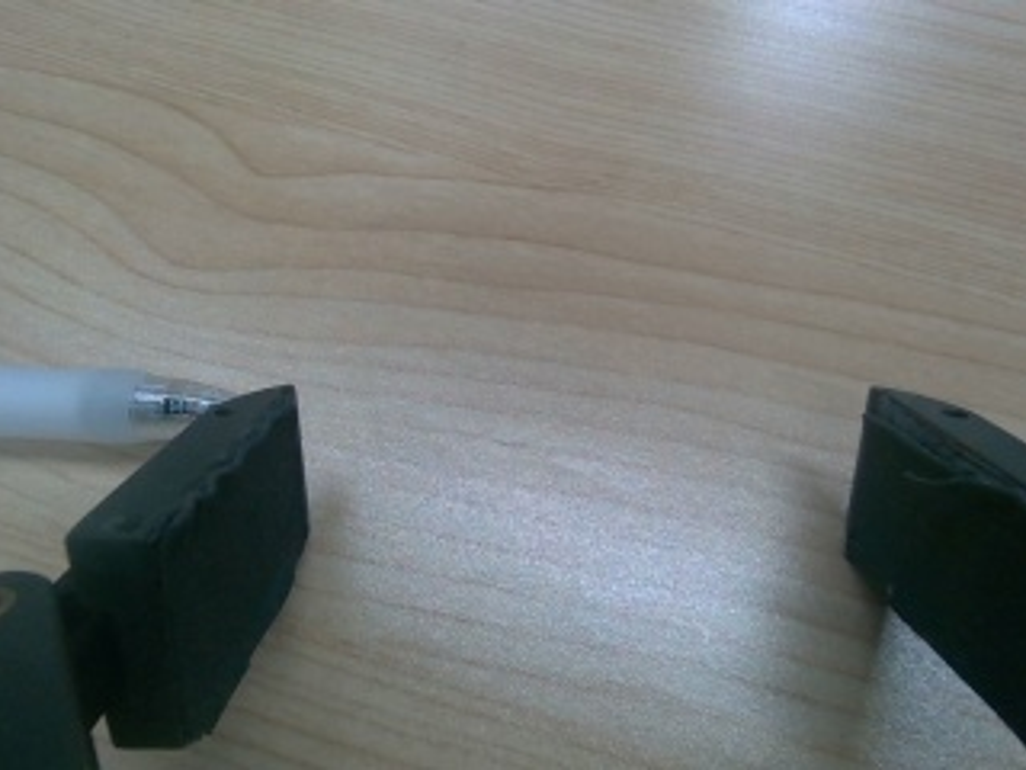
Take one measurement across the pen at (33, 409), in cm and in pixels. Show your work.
True span ≈ 1.1 cm
Opposite edges: (33, 436), (35, 365)
Apparent span = √((35 − 33)² + (436 − 365)²) = 71 px
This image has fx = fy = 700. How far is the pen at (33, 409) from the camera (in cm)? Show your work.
Depth = focal length × true span ÷ apparent span = 700 × 1.1 ÷ 71 = 10.8 cm
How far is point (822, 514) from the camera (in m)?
0.105
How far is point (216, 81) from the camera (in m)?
0.150
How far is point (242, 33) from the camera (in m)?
0.158
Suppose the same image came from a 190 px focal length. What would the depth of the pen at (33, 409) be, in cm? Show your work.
Depth = focal length × true span ÷ apparent span = 190 × 1.1 ÷ 71 = 2.9 cm
